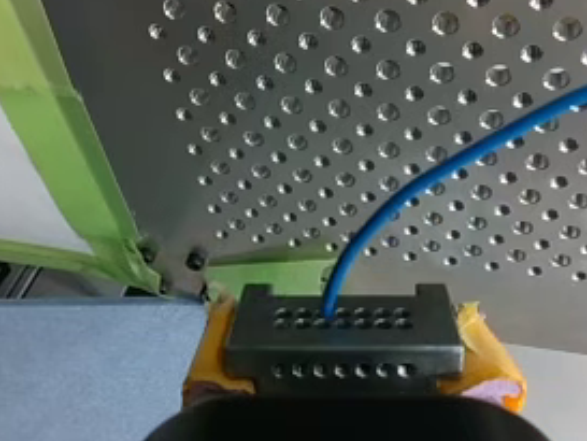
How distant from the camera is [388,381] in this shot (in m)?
0.112

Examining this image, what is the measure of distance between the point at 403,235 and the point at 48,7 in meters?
0.182

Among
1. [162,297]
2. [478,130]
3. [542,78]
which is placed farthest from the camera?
[162,297]

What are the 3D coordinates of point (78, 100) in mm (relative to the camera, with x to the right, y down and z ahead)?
(-97, -54, 301)

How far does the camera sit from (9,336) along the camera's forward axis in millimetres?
439

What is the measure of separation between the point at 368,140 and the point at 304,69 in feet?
0.137

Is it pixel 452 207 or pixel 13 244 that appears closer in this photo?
pixel 452 207

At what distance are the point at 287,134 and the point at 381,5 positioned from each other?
0.076 m

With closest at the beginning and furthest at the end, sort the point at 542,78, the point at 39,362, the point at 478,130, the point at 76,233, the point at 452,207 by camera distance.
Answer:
the point at 542,78 → the point at 478,130 → the point at 452,207 → the point at 76,233 → the point at 39,362

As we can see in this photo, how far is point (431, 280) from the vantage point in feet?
1.102

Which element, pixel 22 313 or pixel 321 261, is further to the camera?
pixel 22 313

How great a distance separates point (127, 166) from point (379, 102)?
13.7 centimetres

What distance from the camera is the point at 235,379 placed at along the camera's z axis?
11.4 cm

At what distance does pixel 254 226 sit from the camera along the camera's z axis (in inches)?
13.32

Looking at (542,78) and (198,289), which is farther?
(198,289)

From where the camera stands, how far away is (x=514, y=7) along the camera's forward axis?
214 mm

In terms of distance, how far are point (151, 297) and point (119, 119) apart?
150 millimetres

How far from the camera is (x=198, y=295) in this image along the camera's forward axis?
0.401m

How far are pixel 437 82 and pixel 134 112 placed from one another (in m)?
0.137

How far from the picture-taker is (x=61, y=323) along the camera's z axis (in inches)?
16.89

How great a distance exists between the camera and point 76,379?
0.464 metres

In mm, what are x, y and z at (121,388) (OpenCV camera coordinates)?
(-122, 120, 469)

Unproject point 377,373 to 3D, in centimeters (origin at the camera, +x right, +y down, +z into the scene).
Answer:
(1.4, 2.6, 11.1)
